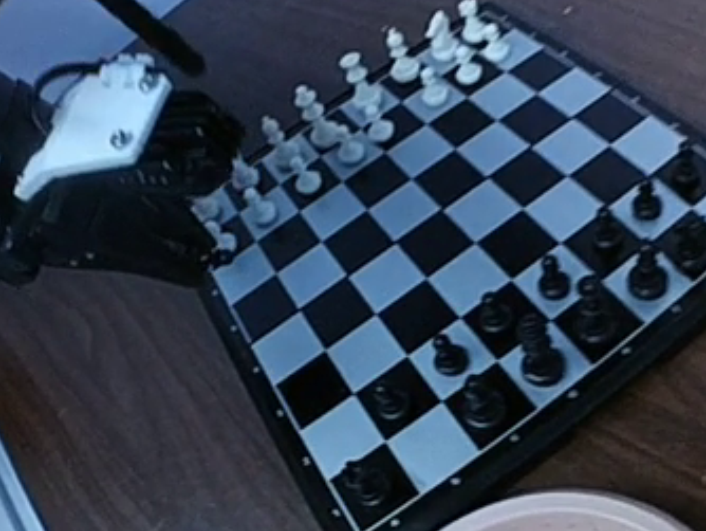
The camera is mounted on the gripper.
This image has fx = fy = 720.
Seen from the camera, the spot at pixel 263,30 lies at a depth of 605mm.
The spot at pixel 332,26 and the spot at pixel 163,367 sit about 313mm from each other.
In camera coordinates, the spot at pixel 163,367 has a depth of 417mm.
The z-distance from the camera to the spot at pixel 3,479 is 408mm.
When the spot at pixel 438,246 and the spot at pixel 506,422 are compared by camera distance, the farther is the spot at pixel 438,246.
